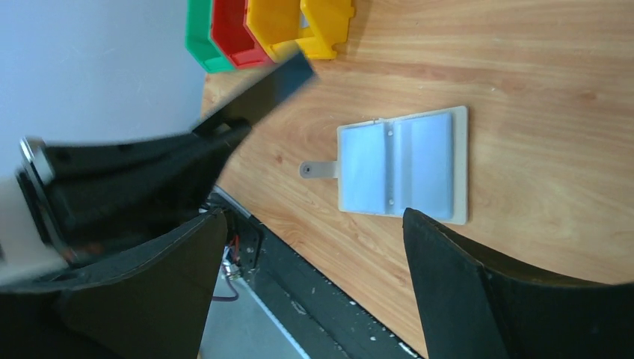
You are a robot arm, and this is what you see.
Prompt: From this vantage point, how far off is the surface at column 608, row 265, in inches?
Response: 8.3 inches

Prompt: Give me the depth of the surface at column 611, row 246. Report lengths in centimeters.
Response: 20.8 centimeters

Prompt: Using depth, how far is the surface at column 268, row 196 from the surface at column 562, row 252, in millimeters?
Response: 388 millimeters

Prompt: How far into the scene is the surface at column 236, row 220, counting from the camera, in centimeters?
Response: 58.5 centimeters

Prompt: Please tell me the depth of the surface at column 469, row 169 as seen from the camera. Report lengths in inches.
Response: 11.0 inches

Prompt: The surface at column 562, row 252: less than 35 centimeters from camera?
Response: yes

